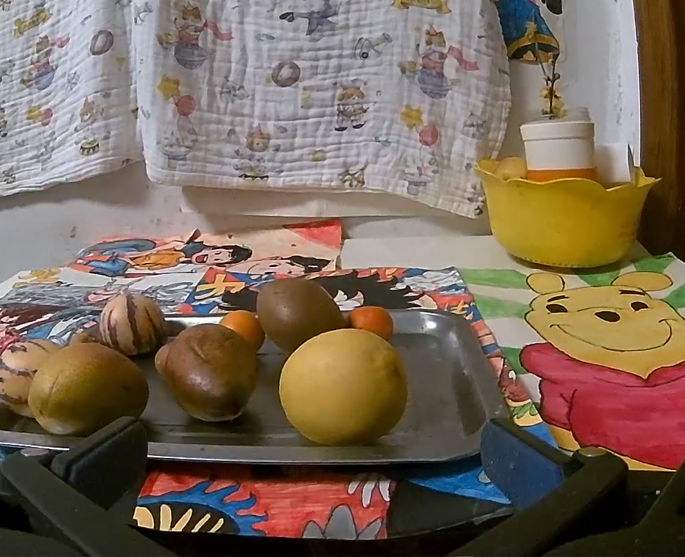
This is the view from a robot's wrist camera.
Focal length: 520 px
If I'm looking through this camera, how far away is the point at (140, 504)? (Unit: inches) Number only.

8.1

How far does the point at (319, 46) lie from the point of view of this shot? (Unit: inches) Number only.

23.7

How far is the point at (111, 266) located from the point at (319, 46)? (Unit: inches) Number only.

14.9

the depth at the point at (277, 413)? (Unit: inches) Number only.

11.3

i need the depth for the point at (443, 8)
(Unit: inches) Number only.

22.1

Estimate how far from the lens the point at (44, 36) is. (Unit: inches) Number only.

24.5

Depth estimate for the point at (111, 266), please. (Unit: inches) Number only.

23.8

